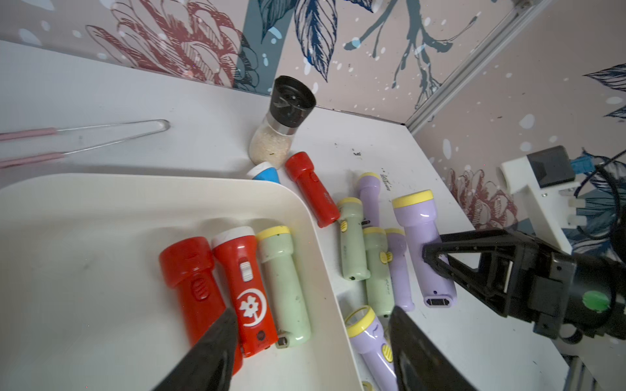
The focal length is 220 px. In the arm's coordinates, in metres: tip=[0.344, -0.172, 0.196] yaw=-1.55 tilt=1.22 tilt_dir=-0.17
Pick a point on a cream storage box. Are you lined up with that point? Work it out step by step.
Cream storage box: pixel (101, 210)
Where the gripper would land, going straight down: (226, 357)
Gap right in the image ≈ -0.143 m
Gap up in the image ≈ 0.094 m
Image right, in the arm's axes = (cos(yaw), sin(yaw)) = (cos(-1.55), sin(-1.55)) = (0.021, -1.000)
Image up, in the arm's axes = (-sin(yaw), cos(yaw)) = (1.000, 0.021)
Move = gap right * image right + gap up * image up = -0.143 * (0.021, -1.000) + 0.094 * (1.000, 0.021) = (0.091, 0.145) m
Target = tip + move = (0.344, -0.172) + (0.091, 0.145) = (0.435, -0.027) m
Length of the move = sqrt(0.091^2 + 0.145^2) = 0.171 m
Lined up (within 0.02 m)? 0.171 >= 0.02, so no
